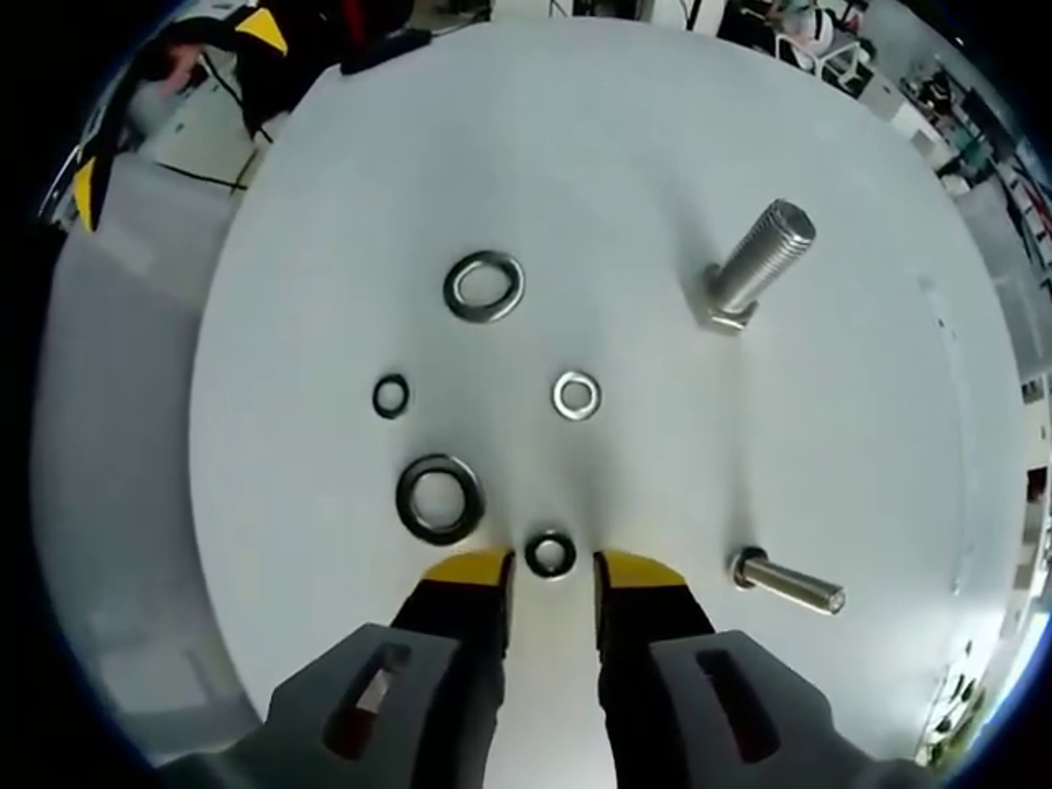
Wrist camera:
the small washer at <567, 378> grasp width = 1.8 centimeters.
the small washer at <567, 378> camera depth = 13.4 centimeters.
